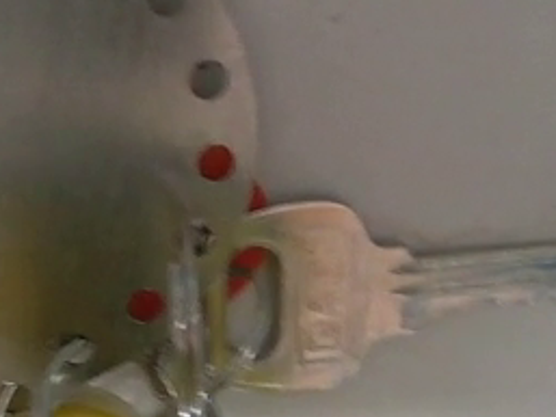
Camera-to-point at 481,253 range? A rough figure will do. Write numbers in words.
=> eleven centimetres
how far away is the point at 148,83 from the camera in this shot
A rough figure will do. Write numbers in words.
=> nine centimetres
Report the depth value at the point at 416,204. A rough figure will do. Write numbers in words.
=> eleven centimetres
What's the z-distance of the point at 87,156 from the camera? A rough figure will do. Write numbers in words.
=> nine centimetres
How far is the point at 16,61 from the point at 442,208? A rough figure will do. Write numbers in words.
=> five centimetres
